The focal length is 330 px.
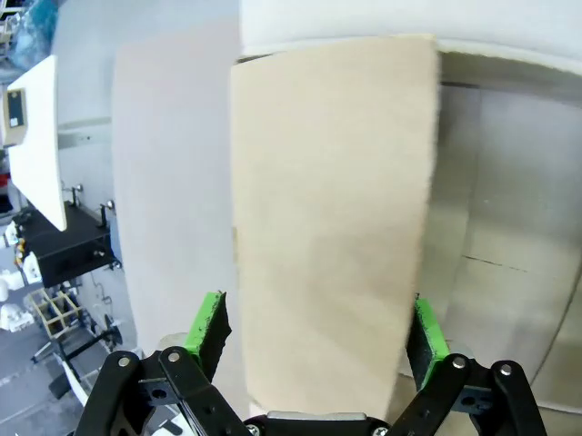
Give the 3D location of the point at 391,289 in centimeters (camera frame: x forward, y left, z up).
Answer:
(11.4, -3.6, -2.4)

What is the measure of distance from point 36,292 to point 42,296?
0.17 metres

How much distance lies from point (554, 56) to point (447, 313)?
0.21 meters

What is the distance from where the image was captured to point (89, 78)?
195.9cm

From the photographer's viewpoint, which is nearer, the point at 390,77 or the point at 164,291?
the point at 390,77

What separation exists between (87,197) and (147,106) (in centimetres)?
263.9

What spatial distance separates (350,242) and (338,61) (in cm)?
6.9

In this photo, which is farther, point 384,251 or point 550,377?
point 550,377

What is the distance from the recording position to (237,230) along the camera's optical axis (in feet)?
0.64

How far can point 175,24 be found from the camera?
135.7 centimetres

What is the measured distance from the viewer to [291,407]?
19.2 centimetres

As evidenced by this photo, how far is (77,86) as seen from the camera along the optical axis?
2.10 m

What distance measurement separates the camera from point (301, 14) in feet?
0.42

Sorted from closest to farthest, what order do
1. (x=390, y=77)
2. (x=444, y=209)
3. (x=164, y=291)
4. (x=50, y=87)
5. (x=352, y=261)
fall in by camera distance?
(x=390, y=77) → (x=352, y=261) → (x=444, y=209) → (x=164, y=291) → (x=50, y=87)

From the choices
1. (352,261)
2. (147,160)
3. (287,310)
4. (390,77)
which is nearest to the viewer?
(390,77)

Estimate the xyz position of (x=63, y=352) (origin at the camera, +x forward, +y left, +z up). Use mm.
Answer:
(2389, 2136, -1219)

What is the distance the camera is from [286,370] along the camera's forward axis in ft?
0.60

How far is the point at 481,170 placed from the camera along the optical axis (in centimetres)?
19.9

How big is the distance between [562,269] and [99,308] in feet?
12.06

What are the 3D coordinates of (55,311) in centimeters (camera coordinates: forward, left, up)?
(322.9, 291.9, -109.1)

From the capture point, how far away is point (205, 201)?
14.25 inches

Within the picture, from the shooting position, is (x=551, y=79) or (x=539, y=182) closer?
(x=551, y=79)

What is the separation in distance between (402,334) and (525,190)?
0.15m
